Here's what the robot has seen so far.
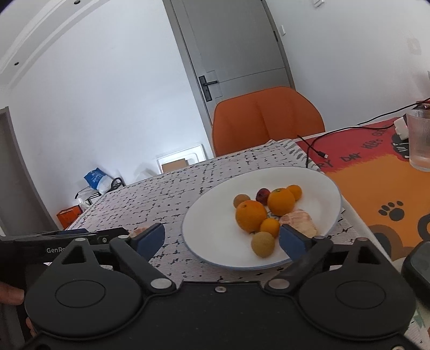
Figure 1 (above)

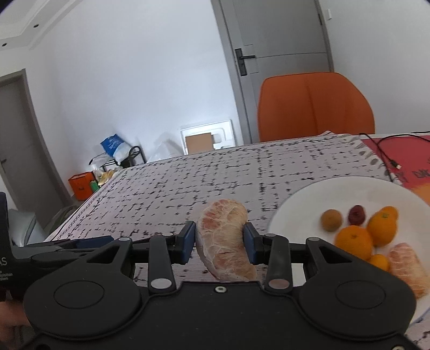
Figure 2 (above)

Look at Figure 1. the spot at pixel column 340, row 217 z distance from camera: 22 centimetres
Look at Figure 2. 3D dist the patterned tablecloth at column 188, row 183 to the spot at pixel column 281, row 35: 152 centimetres
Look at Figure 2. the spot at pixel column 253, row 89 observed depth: 150 centimetres
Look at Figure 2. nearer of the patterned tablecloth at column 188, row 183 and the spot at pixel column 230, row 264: The spot at pixel column 230, row 264
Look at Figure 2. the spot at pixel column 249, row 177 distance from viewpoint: 36 centimetres
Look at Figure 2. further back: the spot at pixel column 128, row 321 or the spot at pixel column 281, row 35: The spot at pixel column 281, row 35
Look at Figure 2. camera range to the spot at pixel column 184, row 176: 43 centimetres
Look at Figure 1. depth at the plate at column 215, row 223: 28 centimetres
